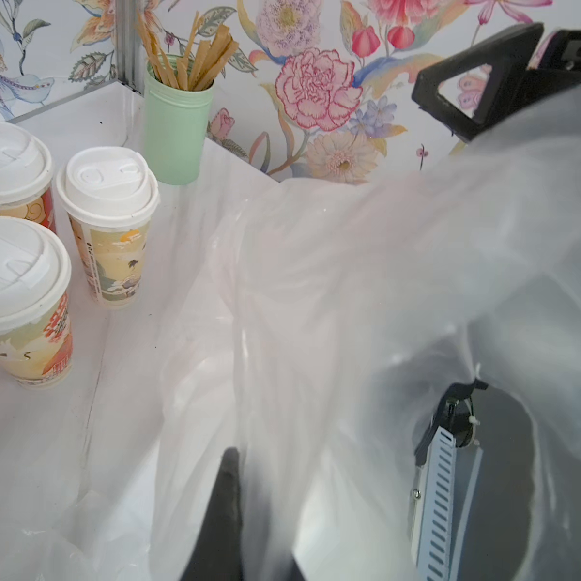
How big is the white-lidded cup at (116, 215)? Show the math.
Real size ≈ 14.6 cm
Endpoints: (93, 148), (139, 282)
Size in the image = √((139 − 93)² + (282 − 148)²) = 142 px
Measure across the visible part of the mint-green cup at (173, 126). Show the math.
Real size ≈ 9.3 cm
Endpoints: (145, 122), (205, 132)
Size in the image = √((205 − 145)² + (132 − 122)²) = 61 px
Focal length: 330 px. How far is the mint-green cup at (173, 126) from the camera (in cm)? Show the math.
Distance from the camera = focal length × real size / size in the image = 330 × 9.3 / 61 = 50.3 cm
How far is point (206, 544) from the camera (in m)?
0.063
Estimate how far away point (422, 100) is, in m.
0.185
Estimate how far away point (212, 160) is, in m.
0.643
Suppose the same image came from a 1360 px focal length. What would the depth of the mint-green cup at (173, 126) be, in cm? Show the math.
Distance from the camera = focal length × real size / size in the image = 1360 × 9.3 / 61 = 207.3 cm
